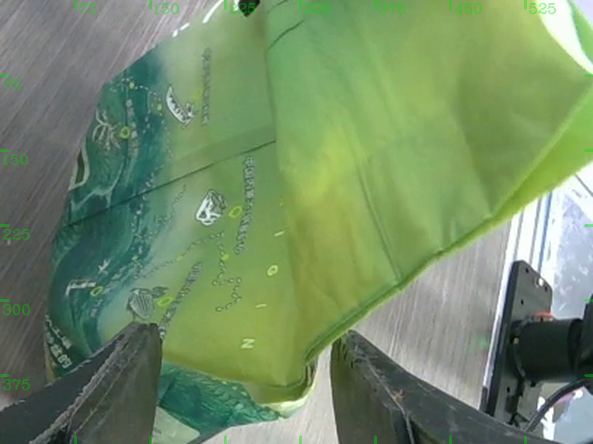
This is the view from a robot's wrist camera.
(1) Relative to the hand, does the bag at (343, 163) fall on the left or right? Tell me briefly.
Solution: Should be right.
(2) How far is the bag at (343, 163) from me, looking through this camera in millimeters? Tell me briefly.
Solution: Around 136 mm.
